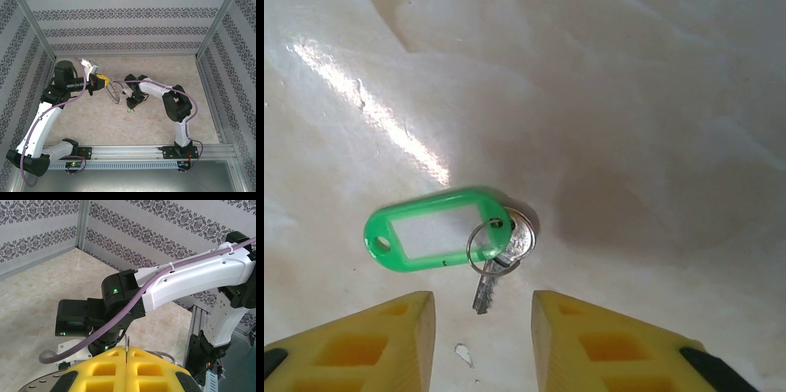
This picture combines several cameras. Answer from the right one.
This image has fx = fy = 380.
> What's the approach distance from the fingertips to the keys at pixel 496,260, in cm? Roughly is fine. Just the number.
2
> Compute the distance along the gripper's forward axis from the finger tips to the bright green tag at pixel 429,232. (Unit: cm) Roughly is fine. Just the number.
3
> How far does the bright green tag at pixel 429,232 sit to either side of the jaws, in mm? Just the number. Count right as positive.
-17
